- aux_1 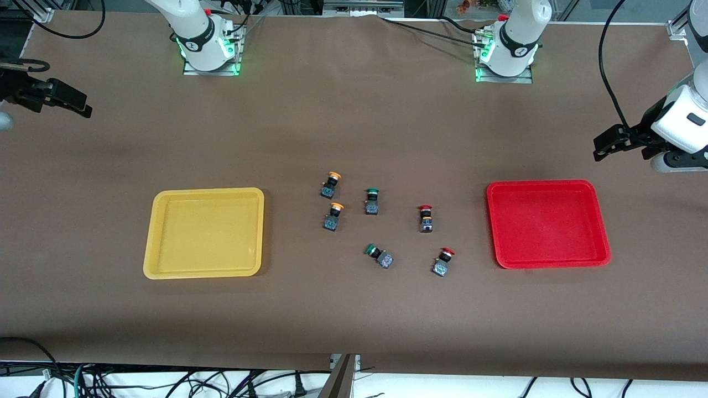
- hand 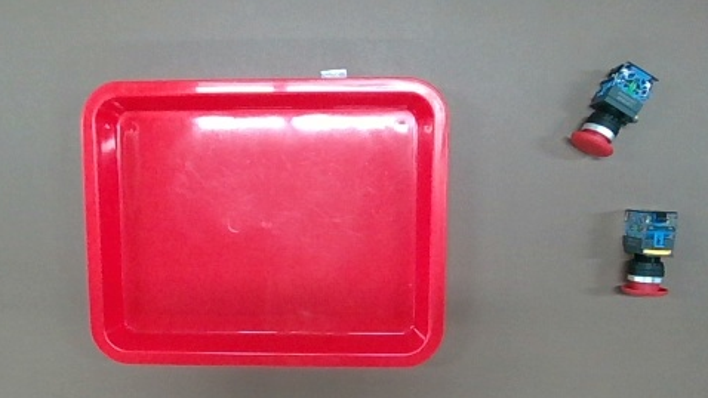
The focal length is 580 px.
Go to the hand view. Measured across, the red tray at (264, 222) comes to 0.33 m.
